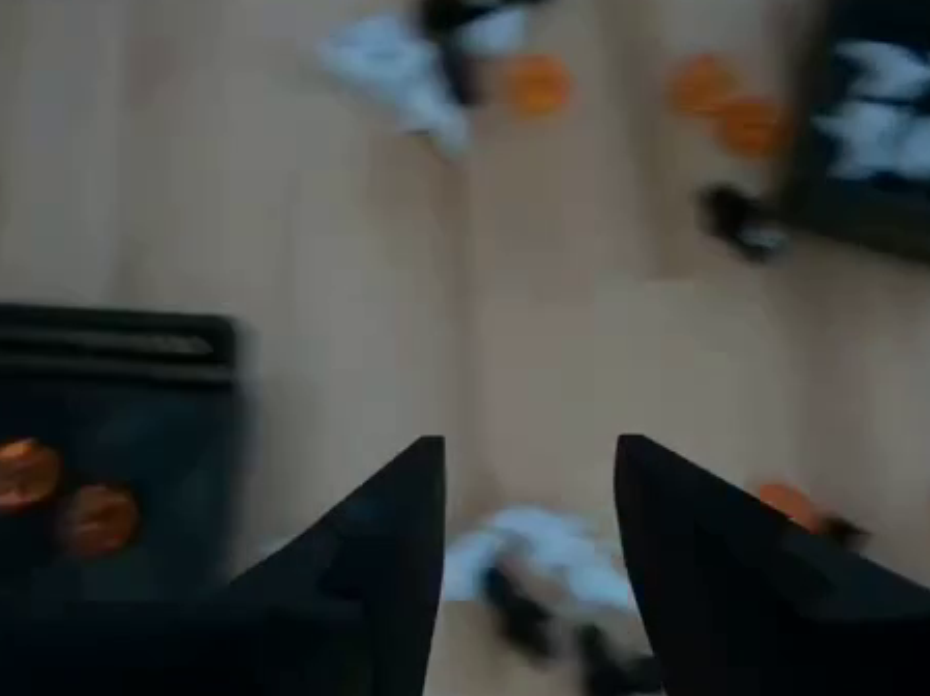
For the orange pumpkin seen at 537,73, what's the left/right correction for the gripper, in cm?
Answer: My estimate is 2.0 centimetres to the right.
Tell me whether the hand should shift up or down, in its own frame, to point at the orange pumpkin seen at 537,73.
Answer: You'd move up.
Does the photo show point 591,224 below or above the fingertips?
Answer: In the photo, point 591,224 is above the fingertips.
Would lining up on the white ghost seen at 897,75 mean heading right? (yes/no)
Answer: Yes.
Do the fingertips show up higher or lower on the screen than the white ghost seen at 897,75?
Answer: In the image, the fingertips appear lower than the white ghost seen at 897,75.
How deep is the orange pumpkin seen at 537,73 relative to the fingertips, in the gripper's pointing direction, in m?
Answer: About 0.207 metres along the axis.
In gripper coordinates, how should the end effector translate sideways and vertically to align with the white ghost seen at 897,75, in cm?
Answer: It's 16.2 centimetres to the right and 6.2 centimetres up in the gripper's frame.
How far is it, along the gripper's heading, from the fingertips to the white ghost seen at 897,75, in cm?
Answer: About 19.3 centimetres along the axis.
